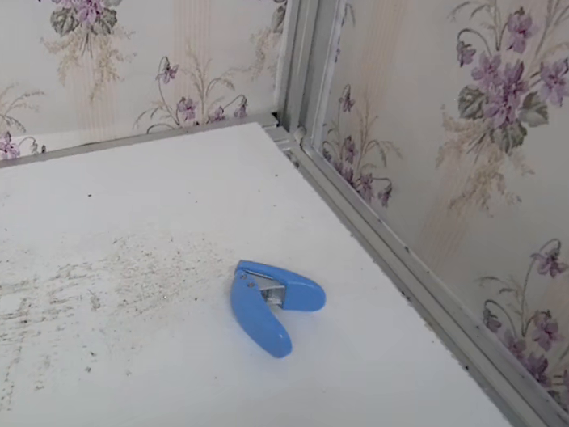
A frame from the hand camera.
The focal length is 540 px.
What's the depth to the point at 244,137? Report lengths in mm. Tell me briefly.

The camera is separated from the point at 244,137 by 554 millimeters.

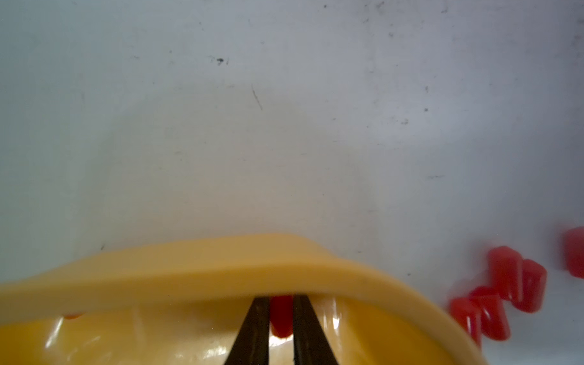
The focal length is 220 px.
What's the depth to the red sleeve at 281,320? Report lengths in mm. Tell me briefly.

The camera is separated from the red sleeve at 281,320 by 92 millimeters.

